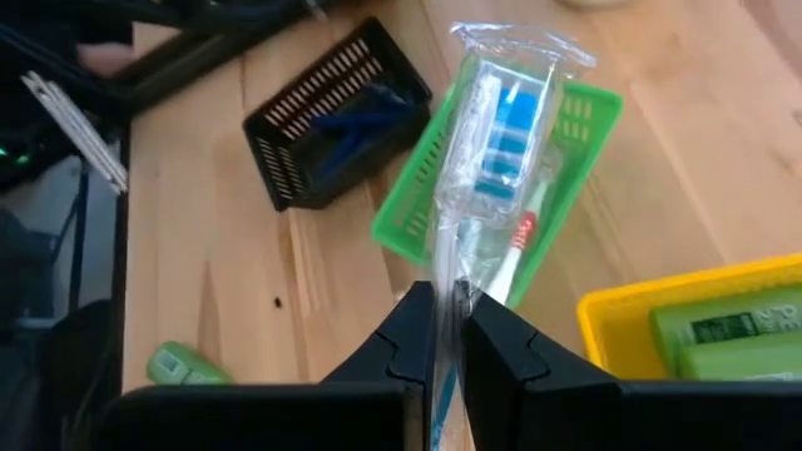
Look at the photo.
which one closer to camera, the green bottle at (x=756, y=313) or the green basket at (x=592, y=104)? green bottle
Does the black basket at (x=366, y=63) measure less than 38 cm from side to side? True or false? true
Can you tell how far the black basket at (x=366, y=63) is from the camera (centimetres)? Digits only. 39.6
